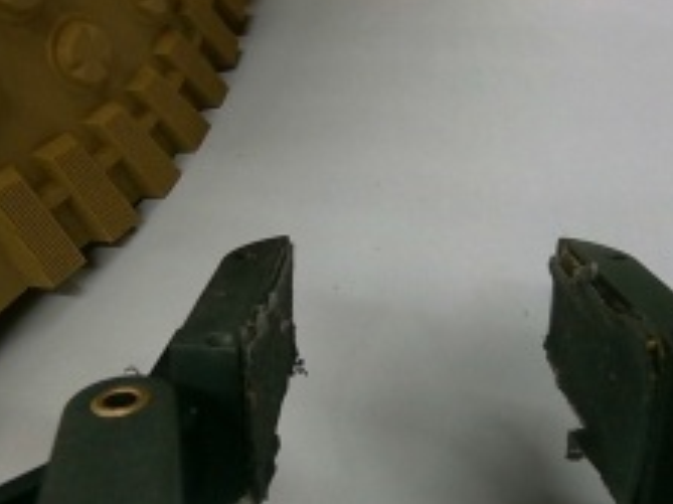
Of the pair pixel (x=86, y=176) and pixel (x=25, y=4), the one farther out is pixel (x=86, y=176).
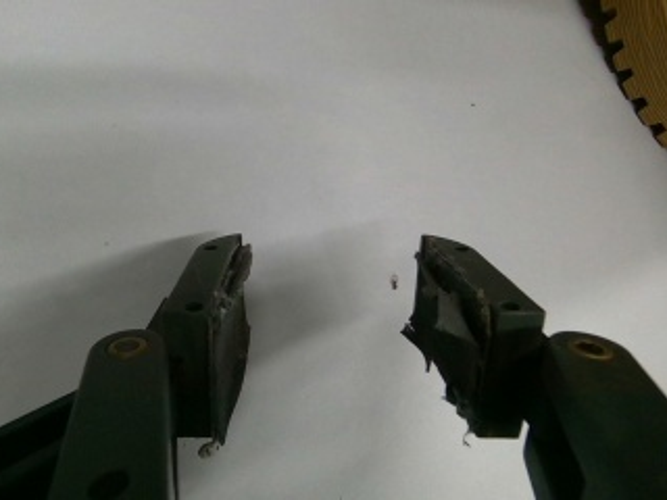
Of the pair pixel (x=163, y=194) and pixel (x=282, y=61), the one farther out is pixel (x=282, y=61).
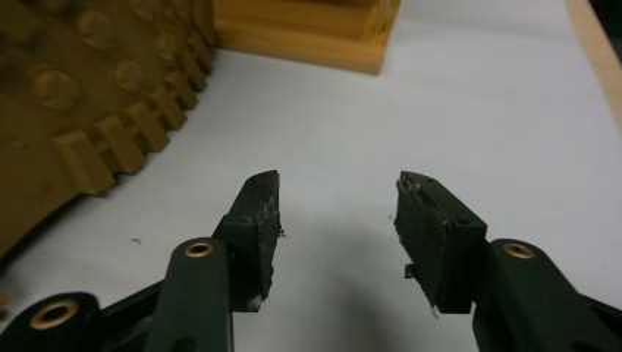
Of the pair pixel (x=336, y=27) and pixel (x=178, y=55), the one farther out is pixel (x=336, y=27).
